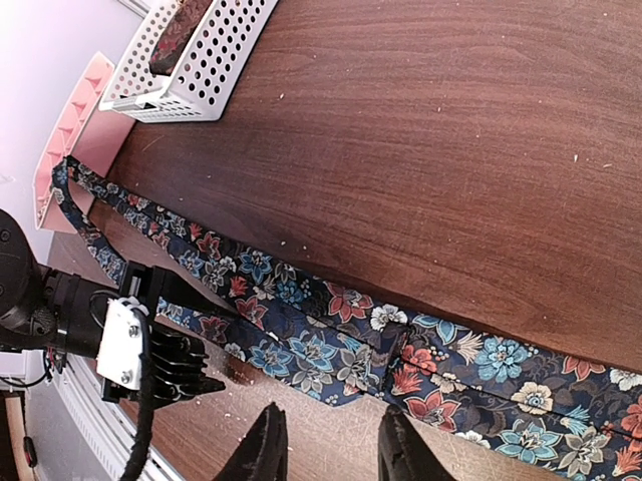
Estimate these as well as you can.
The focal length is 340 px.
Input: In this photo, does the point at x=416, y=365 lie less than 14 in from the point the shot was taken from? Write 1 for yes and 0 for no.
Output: 1
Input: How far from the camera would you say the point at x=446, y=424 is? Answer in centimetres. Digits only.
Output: 17.7
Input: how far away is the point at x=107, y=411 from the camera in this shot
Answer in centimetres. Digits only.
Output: 36.5
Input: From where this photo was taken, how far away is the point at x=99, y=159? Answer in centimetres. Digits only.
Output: 45.5
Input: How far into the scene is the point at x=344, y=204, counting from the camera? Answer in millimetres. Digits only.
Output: 256
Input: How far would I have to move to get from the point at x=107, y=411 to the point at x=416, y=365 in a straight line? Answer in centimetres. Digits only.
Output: 42.9
